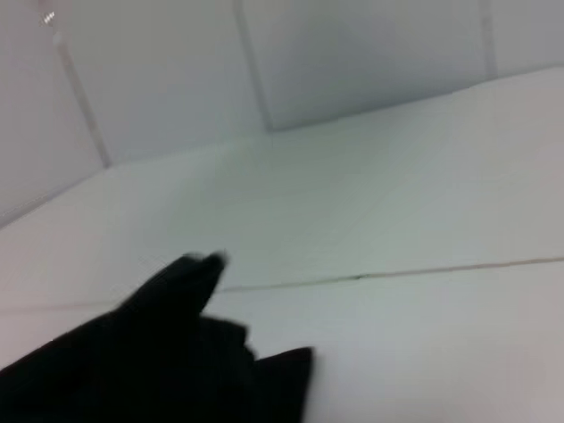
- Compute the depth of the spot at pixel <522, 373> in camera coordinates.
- 0.28 metres.
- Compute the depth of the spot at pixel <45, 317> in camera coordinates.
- 0.53 metres.
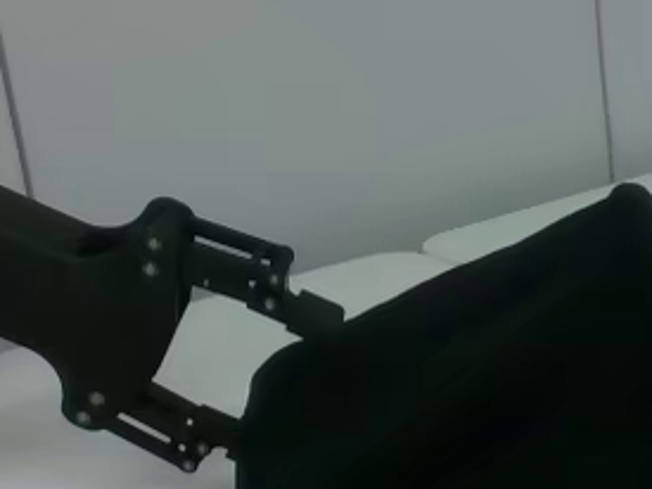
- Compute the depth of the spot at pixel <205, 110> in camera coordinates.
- 0.87 metres.
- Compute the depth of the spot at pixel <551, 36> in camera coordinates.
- 0.95 metres.
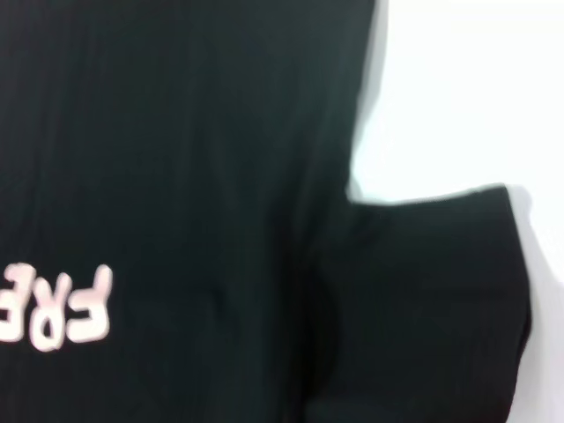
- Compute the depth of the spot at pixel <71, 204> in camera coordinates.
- 0.39 metres.
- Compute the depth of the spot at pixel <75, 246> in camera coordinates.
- 0.37 metres.
